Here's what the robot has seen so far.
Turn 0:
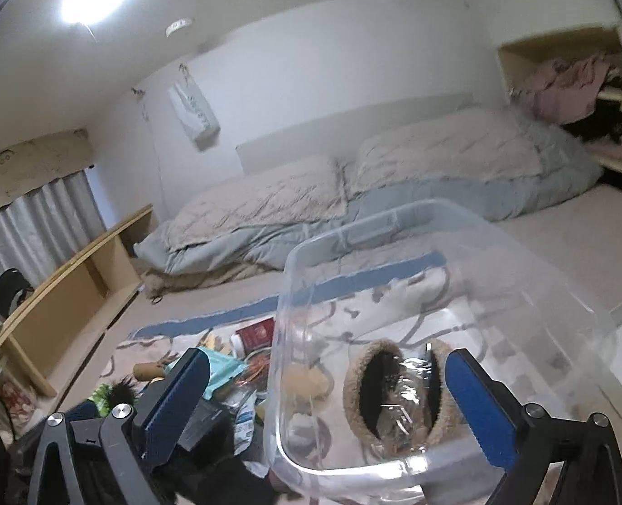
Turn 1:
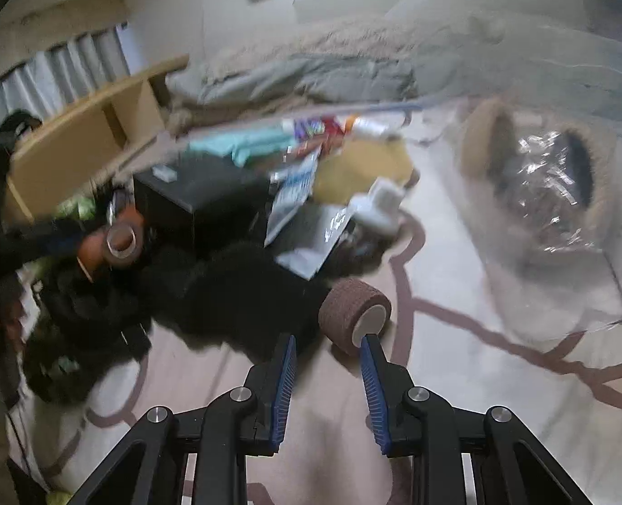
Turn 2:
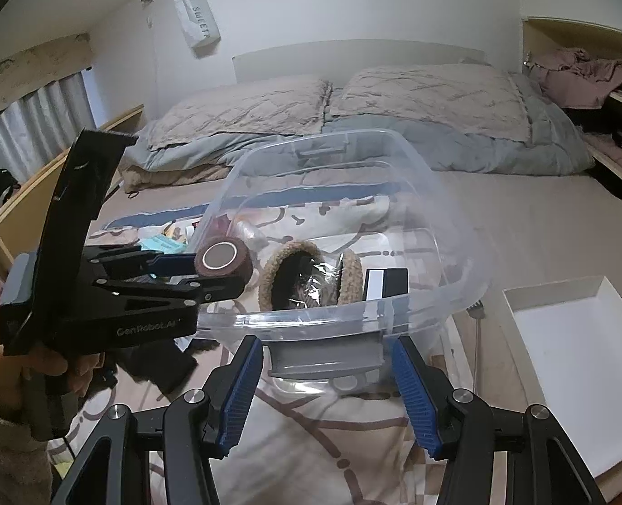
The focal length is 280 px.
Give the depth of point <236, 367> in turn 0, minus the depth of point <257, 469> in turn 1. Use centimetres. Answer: 30.7 cm
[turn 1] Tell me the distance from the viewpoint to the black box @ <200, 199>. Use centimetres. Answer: about 20.8 cm
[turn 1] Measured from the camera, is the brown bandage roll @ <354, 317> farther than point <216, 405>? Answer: yes
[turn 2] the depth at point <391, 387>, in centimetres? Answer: about 30.4 cm
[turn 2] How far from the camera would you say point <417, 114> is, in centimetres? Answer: about 74.8 cm
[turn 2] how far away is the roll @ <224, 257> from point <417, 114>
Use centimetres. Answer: about 79.4 cm
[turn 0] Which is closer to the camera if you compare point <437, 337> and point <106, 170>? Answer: point <437, 337>
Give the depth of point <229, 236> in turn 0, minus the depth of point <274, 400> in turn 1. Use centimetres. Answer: 79.2 cm
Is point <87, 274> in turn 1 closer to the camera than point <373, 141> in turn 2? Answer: yes
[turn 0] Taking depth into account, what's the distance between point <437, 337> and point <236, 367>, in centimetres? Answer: about 34.0 cm
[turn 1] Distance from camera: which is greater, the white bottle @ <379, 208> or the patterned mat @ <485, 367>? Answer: the white bottle
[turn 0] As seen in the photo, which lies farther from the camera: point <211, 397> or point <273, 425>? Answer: point <211, 397>
